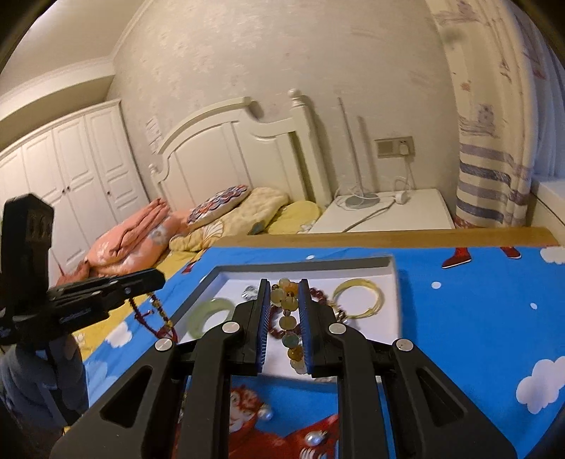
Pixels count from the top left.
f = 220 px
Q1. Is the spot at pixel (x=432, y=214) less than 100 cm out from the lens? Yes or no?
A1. yes

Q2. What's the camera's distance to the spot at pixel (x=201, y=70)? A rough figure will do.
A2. From where the picture was taken, the spot at pixel (x=201, y=70) is about 103 cm away.

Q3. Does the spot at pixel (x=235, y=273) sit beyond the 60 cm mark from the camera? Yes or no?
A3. no

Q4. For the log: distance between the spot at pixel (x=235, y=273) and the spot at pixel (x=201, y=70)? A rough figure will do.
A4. A straight line from the spot at pixel (x=235, y=273) to the spot at pixel (x=201, y=70) would be 136 cm long.

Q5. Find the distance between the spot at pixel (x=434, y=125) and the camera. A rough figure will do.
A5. The camera is separated from the spot at pixel (x=434, y=125) by 67 cm.

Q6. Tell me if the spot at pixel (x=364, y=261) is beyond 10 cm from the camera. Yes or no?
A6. yes

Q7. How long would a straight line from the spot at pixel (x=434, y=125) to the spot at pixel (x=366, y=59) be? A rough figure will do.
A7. The distance of the spot at pixel (x=434, y=125) from the spot at pixel (x=366, y=59) is about 41 cm.

